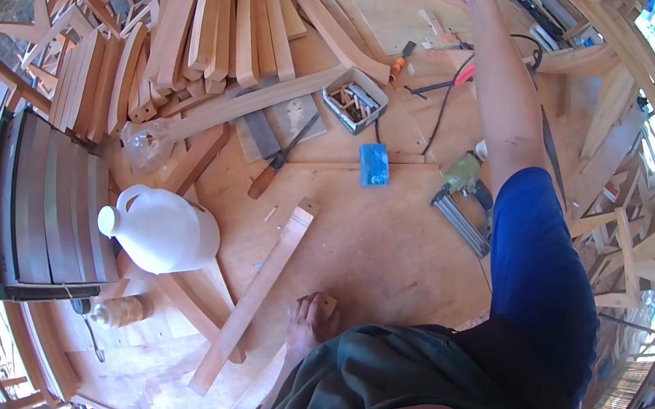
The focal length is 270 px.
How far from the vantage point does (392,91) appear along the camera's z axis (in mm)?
650

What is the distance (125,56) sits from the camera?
54.9 cm

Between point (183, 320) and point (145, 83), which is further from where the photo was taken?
point (145, 83)

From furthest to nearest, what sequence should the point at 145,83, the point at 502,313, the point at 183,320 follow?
the point at 145,83, the point at 183,320, the point at 502,313

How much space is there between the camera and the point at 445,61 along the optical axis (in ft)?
2.17

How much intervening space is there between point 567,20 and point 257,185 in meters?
1.67

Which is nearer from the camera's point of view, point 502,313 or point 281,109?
point 502,313

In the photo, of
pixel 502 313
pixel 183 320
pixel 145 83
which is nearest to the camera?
pixel 502 313

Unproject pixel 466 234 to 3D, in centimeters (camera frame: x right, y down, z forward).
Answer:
(32.3, 7.7, 56.7)

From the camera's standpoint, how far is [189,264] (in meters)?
0.44

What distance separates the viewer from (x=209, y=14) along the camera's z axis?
491 mm

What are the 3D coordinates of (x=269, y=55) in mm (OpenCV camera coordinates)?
(-150, -371, 591)

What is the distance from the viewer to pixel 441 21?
2.221 feet

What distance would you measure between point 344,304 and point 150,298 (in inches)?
18.20

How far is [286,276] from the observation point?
0.60 metres

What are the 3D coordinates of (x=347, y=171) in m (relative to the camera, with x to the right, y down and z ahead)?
(0.045, -0.077, 0.615)

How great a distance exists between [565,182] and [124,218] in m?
1.10

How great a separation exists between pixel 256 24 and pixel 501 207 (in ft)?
2.33

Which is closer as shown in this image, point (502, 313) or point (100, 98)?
point (502, 313)

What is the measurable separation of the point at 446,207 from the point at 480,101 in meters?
0.30

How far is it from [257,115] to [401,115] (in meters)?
0.36

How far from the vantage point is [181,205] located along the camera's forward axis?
418mm

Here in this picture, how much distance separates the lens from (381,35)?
2.206ft
